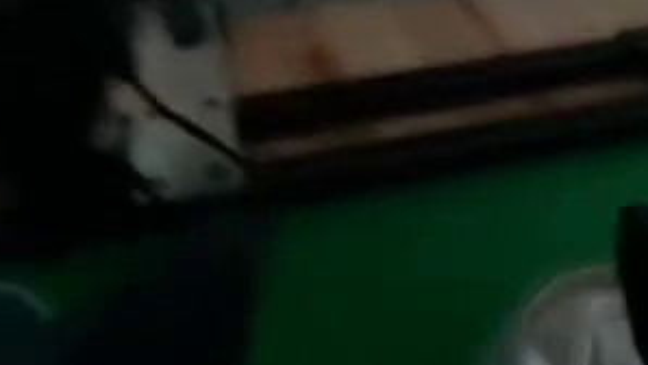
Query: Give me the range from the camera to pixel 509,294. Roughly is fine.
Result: 32 cm
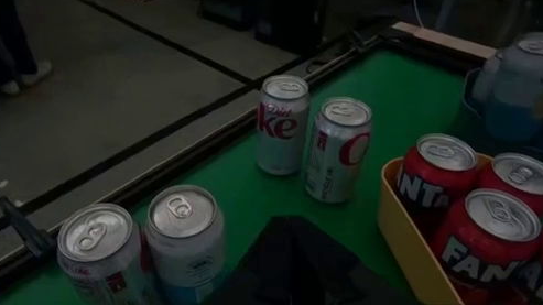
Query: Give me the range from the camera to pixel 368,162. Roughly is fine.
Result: 53 cm
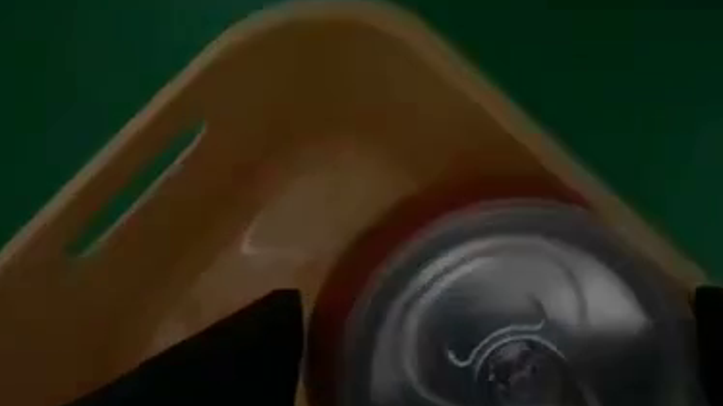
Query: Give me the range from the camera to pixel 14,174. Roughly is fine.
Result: 22 cm
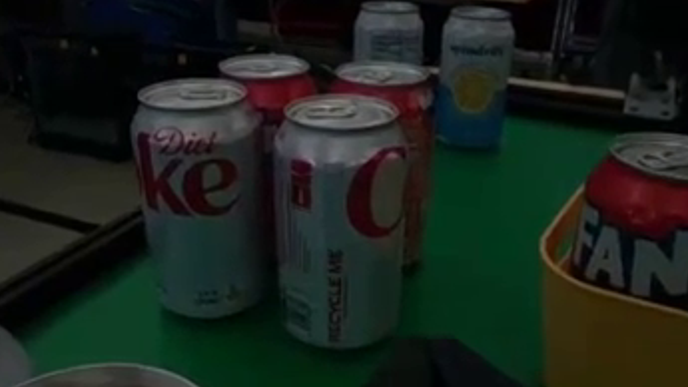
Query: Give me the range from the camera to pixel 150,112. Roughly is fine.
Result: 32 cm
